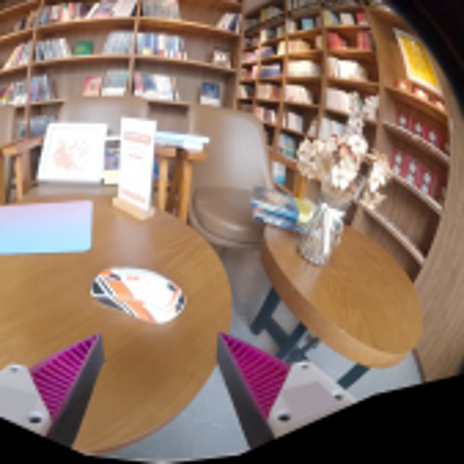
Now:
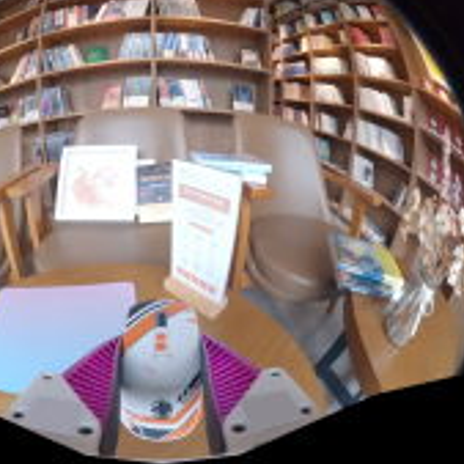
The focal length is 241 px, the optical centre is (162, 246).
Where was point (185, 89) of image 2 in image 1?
[157, 83]
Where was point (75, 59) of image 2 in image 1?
[64, 51]
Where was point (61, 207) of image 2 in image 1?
[43, 169]
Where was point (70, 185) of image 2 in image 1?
[51, 153]
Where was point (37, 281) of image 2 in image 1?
[23, 202]
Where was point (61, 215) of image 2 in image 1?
[43, 175]
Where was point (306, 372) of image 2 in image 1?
[209, 254]
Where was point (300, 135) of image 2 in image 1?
[249, 123]
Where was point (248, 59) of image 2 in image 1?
[219, 59]
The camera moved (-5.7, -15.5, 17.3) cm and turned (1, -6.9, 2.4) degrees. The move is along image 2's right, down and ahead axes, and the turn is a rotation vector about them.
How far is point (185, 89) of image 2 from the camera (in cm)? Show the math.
Same point in image 1: (157, 83)
Lens distortion: too large to triangulate
Depth ~ 140.5 cm
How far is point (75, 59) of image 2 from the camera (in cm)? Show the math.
Same point in image 1: (64, 51)
Lens distortion: too large to triangulate
Depth ~ 122.6 cm
